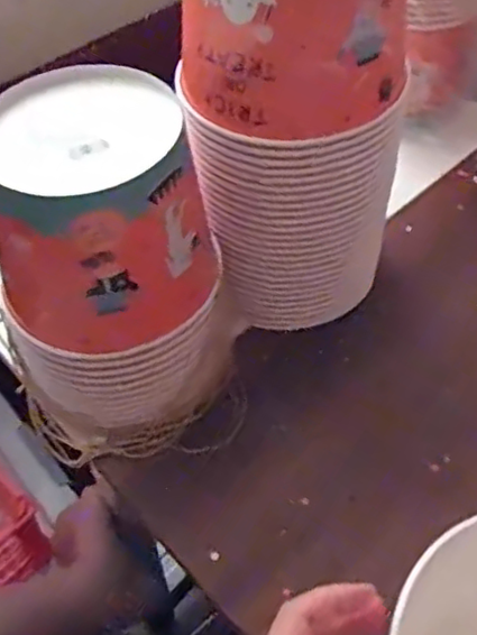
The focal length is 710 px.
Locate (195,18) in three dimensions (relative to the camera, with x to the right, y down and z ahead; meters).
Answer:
(-0.027, -0.193, 0.444)

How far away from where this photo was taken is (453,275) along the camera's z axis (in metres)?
0.678

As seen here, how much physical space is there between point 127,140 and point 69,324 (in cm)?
12.9

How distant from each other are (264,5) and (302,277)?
0.248m

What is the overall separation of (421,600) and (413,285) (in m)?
0.298

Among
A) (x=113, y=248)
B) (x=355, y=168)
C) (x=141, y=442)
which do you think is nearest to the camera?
(x=113, y=248)

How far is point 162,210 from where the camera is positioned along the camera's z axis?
42.6cm

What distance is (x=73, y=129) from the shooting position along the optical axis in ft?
1.457

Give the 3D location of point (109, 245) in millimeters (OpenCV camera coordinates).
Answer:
(-76, -43, 413)

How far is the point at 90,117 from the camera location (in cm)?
45.1

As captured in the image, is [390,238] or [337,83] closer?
[337,83]

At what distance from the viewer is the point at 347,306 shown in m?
0.648

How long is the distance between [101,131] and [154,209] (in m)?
0.074

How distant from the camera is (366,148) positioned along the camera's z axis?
515 mm

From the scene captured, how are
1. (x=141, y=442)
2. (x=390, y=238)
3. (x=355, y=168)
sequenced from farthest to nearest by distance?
(x=390, y=238) > (x=141, y=442) > (x=355, y=168)

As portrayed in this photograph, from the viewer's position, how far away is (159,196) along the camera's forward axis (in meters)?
0.418

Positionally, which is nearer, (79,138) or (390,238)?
(79,138)

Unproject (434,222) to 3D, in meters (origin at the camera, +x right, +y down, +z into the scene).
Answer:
(0.189, -0.093, 0.705)

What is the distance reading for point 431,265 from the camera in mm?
681

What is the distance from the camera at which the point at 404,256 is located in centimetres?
68.1

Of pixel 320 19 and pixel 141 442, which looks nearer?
pixel 320 19

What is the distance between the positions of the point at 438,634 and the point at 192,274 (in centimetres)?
26.4

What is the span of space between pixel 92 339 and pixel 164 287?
6.3cm
